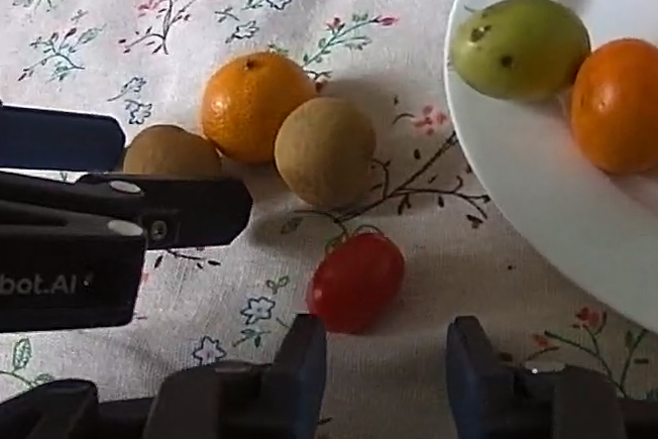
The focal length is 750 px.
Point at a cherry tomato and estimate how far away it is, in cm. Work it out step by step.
Pixel: (356, 282)
Edge pixels: (327, 253), (386, 312)
Span in pixels = √((386 - 327)² + (312 - 253)²) = 83 px
Physical span ≈ 2.0 cm
Depth = focal length · physical span / span in pixels = 750 · 2.0 / 83 = 18.1 cm
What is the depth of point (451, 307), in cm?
18.3
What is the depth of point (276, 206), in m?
0.22
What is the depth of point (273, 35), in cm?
26.3
